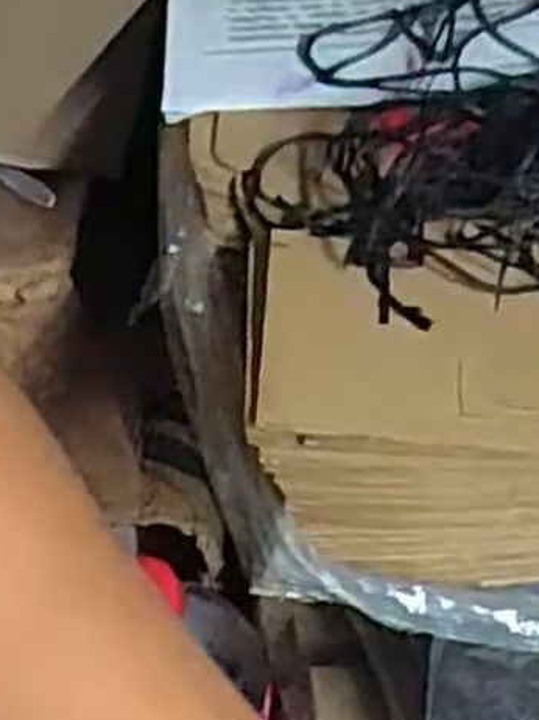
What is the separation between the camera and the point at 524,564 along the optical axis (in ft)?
1.21

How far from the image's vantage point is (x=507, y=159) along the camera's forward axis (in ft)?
1.32

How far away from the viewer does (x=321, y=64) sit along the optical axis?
0.45 m

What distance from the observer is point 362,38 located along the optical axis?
449mm

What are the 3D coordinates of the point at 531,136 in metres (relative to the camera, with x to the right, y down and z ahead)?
(0.086, -0.072, 0.405)

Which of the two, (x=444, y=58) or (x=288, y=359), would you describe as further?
(x=444, y=58)

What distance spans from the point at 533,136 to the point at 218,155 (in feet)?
0.35

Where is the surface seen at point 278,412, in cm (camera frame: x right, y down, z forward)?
(0.3, 1.6, 36.7)

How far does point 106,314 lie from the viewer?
635 millimetres

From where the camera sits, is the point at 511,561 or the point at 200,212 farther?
the point at 200,212

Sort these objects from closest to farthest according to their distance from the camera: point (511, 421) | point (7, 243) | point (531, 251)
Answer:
1. point (511, 421)
2. point (531, 251)
3. point (7, 243)

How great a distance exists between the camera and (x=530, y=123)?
40.9 cm

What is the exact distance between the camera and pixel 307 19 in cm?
46.3

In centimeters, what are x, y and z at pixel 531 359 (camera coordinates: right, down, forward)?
(8.1, 0.0, 37.3)

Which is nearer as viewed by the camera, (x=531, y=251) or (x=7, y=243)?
(x=531, y=251)

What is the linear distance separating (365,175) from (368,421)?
0.317 ft

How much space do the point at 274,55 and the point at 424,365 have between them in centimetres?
14.5

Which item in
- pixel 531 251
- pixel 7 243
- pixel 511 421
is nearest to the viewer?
pixel 511 421

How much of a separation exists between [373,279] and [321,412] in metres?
0.05

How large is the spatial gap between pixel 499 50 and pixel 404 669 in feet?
0.91

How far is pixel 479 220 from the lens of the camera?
40.3 cm

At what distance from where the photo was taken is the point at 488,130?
1.354ft

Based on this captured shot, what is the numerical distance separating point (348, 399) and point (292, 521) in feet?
0.13
